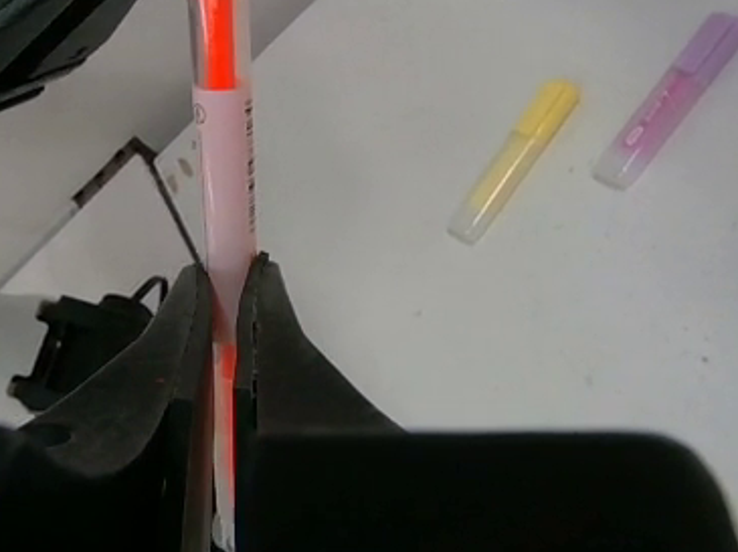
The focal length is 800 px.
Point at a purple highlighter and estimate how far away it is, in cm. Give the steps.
Pixel: (720, 35)
Edge pixels: (607, 184), (735, 17)
Span in pixels = sqrt((735 - 607)**2 + (184 - 17)**2) = 210 px
True span ~ 11.9 cm
Depth = focal length * true span / span in pixels = 800 * 11.9 / 210 = 45.3 cm
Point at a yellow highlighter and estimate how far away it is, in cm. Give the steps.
Pixel: (546, 116)
Edge pixels: (458, 237), (568, 84)
Span in pixels = sqrt((568 - 458)**2 + (237 - 84)**2) = 188 px
True span ~ 11.7 cm
Depth = focal length * true span / span in pixels = 800 * 11.7 / 188 = 49.8 cm
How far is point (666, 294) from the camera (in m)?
0.411
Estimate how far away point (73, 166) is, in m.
0.792
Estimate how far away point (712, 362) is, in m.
0.382
